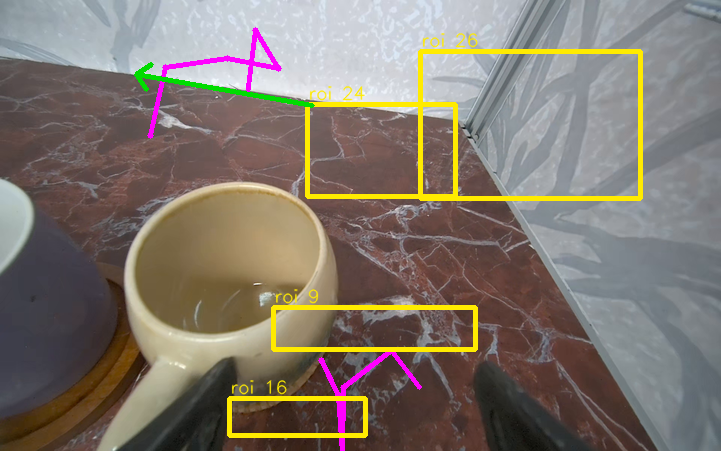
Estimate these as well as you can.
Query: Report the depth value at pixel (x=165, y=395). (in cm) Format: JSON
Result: {"estimate_cm": 7.9}
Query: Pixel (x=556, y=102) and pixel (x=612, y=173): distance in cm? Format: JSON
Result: {"estimate_cm": 12.6}
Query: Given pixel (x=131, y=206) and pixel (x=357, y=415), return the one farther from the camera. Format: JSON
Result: {"estimate": "pixel (x=131, y=206)"}
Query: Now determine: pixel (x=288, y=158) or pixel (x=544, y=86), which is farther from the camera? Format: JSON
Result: {"estimate": "pixel (x=544, y=86)"}
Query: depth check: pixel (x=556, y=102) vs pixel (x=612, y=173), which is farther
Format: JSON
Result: {"estimate": "pixel (x=556, y=102)"}
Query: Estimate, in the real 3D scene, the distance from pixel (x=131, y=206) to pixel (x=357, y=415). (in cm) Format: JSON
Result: {"estimate_cm": 25.5}
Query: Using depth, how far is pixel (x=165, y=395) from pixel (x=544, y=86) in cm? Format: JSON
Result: {"estimate_cm": 51.5}
